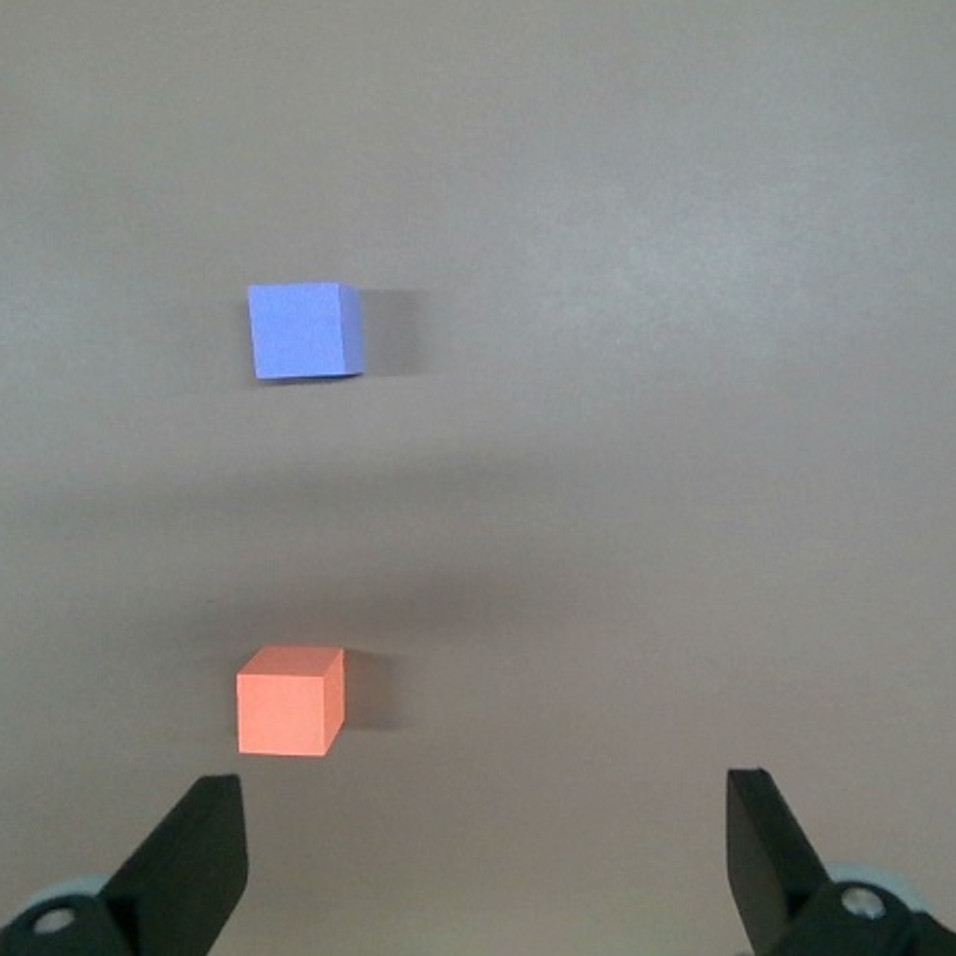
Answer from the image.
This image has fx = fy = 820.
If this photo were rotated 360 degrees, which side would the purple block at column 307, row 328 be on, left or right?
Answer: Left
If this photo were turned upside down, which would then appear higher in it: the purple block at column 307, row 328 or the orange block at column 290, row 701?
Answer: The orange block
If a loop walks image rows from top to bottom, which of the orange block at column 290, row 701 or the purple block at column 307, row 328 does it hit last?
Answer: The orange block
